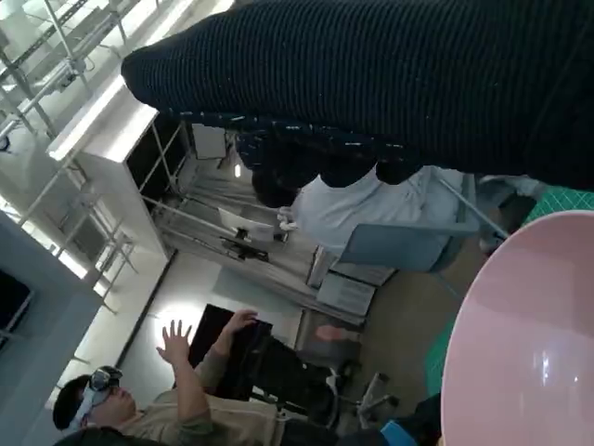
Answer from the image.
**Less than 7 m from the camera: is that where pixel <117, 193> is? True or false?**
true

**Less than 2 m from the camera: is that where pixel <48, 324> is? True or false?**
false

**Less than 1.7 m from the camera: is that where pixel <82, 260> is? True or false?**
false

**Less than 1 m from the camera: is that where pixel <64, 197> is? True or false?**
false

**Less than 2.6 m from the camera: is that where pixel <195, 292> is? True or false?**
false

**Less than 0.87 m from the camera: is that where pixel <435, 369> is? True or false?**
true

